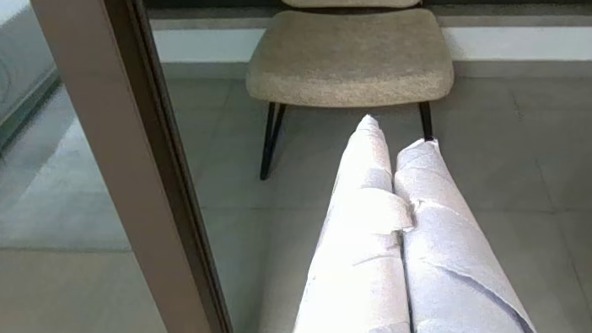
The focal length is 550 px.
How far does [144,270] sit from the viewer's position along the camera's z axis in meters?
0.884

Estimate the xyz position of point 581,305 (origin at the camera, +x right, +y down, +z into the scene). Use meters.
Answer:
(0.777, 0.378, 1.380)

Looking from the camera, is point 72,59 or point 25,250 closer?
point 72,59

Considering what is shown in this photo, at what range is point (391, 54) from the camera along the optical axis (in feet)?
5.615

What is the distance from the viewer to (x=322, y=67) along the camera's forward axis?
167.9 cm

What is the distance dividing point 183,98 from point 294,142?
1.857 ft

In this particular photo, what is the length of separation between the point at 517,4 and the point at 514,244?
1100 mm

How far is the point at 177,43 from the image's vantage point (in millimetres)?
2397

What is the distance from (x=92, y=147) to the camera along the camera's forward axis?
0.726 meters

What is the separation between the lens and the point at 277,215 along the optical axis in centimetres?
175.5

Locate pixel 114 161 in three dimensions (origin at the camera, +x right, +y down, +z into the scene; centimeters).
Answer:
(-23.9, -0.4, 74.7)

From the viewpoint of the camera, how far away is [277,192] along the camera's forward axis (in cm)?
183.8

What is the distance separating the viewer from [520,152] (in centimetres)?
187.1

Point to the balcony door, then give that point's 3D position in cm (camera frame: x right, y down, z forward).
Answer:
(141,145), at (-19.7, -2.4, 72.3)

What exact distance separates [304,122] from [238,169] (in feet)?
1.138

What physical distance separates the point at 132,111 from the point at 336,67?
1062 millimetres

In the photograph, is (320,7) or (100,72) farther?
(320,7)

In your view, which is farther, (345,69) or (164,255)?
(345,69)
